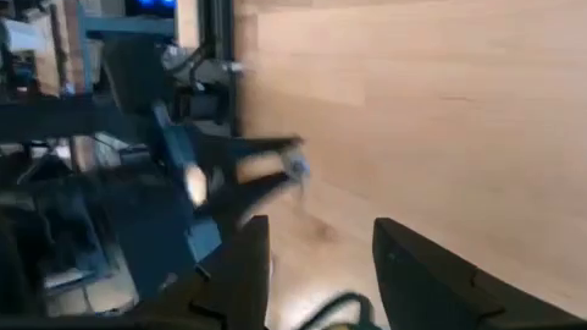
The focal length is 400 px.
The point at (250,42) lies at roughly 52.1 centimetres from the camera.
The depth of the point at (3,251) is 16.8 centimetres.
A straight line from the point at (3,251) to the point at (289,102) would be 35.1 centimetres long.
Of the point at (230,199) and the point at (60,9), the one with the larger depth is the point at (60,9).
